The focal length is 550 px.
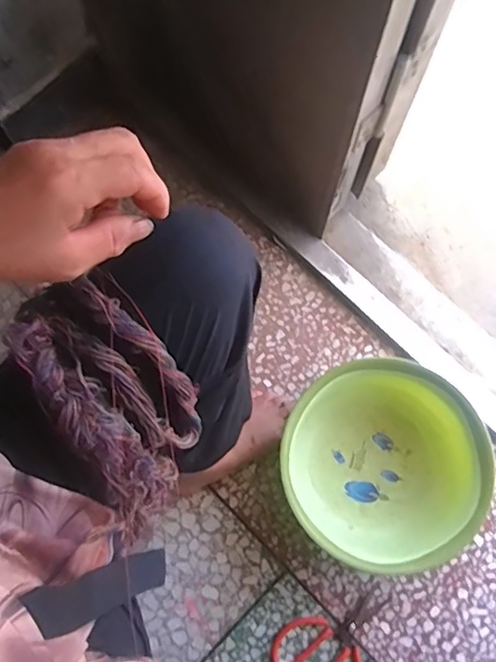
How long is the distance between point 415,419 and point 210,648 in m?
0.428

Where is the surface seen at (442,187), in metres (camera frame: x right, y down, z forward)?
(0.329, -0.242, 0.948)

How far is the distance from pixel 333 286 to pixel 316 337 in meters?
0.087

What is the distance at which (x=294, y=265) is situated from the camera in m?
0.884

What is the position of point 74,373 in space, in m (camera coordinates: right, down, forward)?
(-0.125, 0.030, 0.391)

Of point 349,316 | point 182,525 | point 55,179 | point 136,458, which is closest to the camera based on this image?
point 55,179

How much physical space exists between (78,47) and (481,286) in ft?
2.379

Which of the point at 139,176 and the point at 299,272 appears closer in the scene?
the point at 139,176

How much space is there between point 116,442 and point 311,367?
18.69 inches

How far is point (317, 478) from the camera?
2.592ft

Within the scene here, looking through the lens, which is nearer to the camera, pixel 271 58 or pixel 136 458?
pixel 136 458

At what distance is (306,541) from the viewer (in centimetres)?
76.3

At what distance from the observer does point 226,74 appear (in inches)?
35.27

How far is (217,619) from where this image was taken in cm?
73.5

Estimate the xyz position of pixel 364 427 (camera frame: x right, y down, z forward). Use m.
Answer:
(0.172, 0.143, 0.809)

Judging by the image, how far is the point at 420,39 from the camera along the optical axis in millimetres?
610

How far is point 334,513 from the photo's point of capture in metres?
0.775

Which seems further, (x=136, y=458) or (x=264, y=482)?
(x=264, y=482)

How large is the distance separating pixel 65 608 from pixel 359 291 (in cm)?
65.1

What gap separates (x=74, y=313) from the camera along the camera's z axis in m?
0.397

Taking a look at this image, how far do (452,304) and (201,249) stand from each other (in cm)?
56.6

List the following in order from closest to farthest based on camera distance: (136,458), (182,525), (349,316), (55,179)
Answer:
1. (55,179)
2. (136,458)
3. (182,525)
4. (349,316)

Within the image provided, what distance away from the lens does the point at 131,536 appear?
1.379ft
